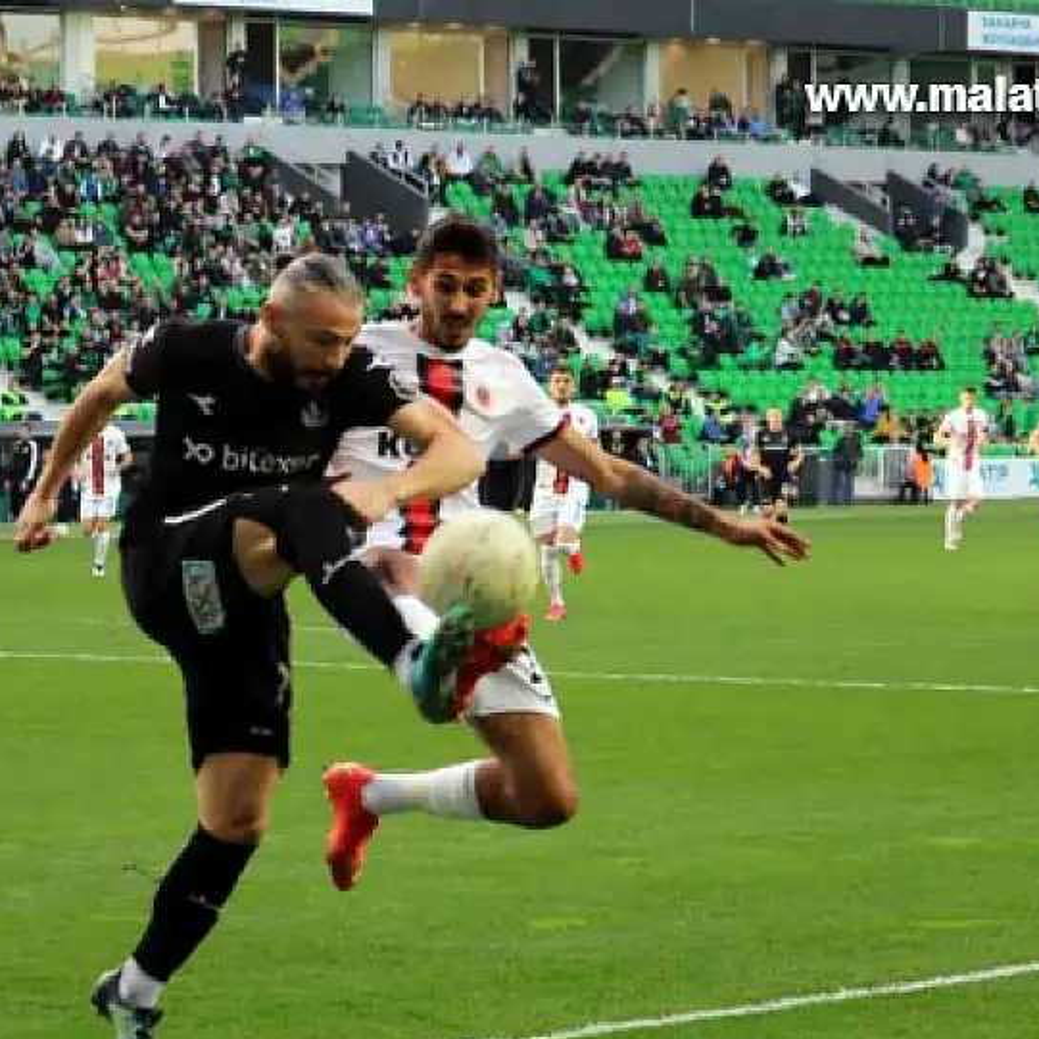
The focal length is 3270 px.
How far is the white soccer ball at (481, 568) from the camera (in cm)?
773.0
